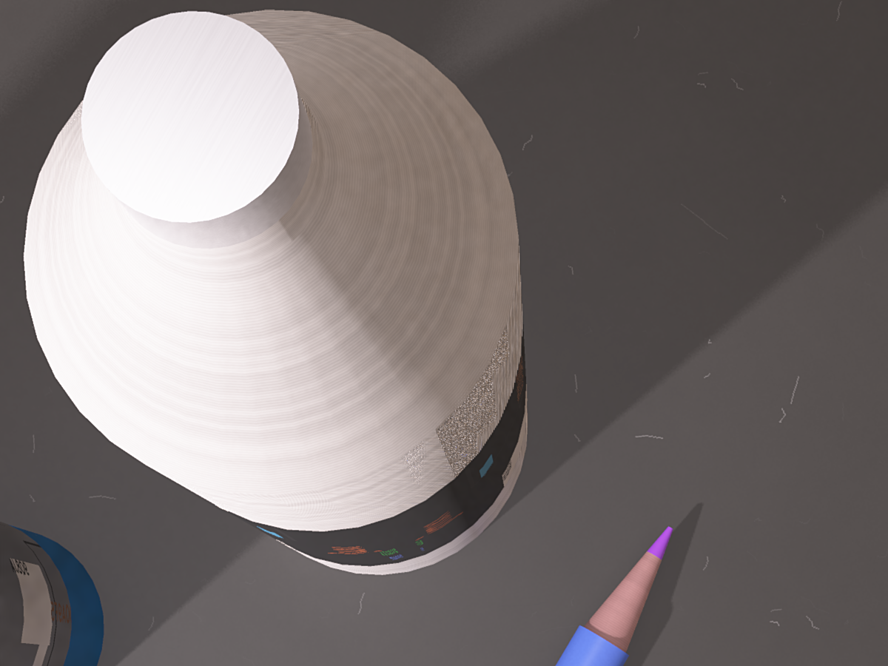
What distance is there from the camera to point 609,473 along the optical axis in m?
0.562

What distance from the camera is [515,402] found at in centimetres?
43.3

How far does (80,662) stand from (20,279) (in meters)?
0.120

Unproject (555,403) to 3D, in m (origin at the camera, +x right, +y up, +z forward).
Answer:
(0.033, -0.021, 0.566)

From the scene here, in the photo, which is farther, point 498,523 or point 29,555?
point 498,523

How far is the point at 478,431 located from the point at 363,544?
3.00 inches

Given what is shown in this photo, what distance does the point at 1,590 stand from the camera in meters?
0.456

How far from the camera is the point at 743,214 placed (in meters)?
0.574

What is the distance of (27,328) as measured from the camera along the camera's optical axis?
22.77 inches

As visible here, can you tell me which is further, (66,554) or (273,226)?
(66,554)

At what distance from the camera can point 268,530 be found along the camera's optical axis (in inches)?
16.98

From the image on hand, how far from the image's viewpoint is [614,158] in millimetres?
579

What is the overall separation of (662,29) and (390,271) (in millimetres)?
303

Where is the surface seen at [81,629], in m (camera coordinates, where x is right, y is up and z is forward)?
(-0.101, -0.082, 0.533)

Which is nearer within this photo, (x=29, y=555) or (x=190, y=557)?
(x=29, y=555)

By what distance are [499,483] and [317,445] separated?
0.184 m

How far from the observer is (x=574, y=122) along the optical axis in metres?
0.582
